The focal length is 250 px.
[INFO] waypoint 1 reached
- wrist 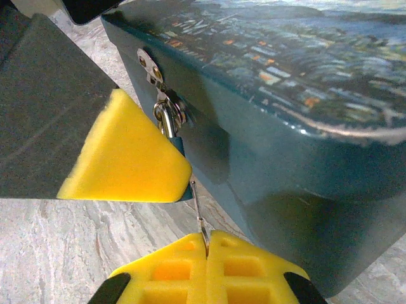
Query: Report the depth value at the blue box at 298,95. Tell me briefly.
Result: Its depth is about 0.051m.
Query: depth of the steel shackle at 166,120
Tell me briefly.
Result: 0.100m, roughly.
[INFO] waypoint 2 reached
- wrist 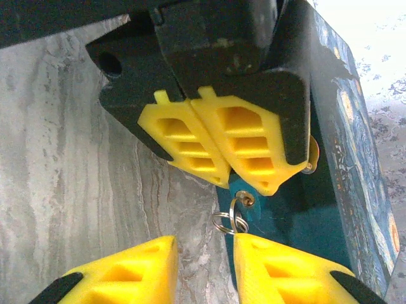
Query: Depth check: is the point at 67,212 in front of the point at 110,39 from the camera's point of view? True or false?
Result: False
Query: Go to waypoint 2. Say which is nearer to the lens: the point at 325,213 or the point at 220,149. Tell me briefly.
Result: Should be the point at 220,149.
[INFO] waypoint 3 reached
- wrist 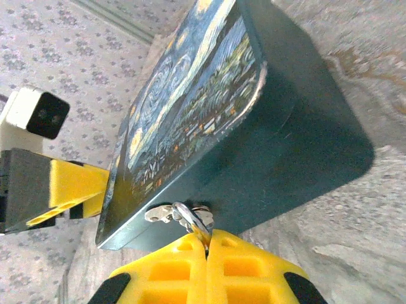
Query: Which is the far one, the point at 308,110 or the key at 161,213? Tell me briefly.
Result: The key at 161,213 is farther.
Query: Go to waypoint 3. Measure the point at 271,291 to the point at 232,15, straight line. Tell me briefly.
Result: I'd say 0.102m.
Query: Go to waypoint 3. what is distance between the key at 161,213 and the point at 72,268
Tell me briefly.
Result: I'd say 0.618m.
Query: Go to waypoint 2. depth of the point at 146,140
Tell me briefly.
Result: About 0.081m.
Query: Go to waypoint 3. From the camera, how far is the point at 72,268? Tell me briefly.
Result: It's roughly 0.601m from the lens.
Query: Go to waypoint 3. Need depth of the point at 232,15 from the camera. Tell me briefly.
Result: The camera is 0.104m from the point at 232,15.
